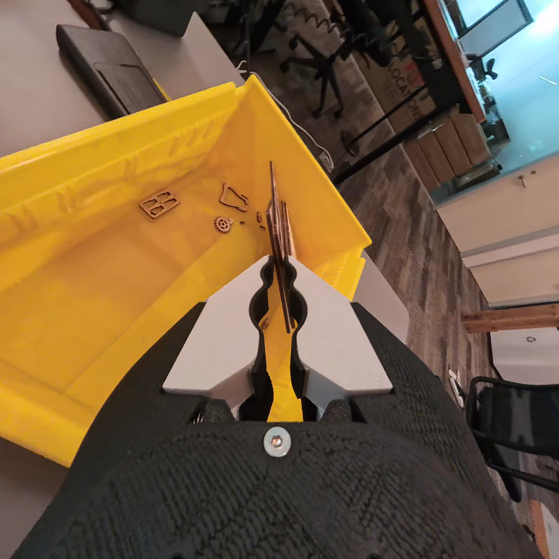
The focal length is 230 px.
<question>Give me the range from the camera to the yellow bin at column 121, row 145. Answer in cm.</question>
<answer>Approx. 14.3 centimeters.</answer>
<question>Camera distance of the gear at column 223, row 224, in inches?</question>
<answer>Approx. 10.9 inches.</answer>
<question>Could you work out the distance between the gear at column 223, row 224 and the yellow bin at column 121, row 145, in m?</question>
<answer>Approx. 0.138 meters.</answer>
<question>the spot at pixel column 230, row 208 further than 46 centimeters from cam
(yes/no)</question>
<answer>No.</answer>
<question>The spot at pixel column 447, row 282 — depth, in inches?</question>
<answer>Approx. 116.5 inches.</answer>
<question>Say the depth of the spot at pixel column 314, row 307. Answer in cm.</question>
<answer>Approx. 9.4 centimeters.</answer>
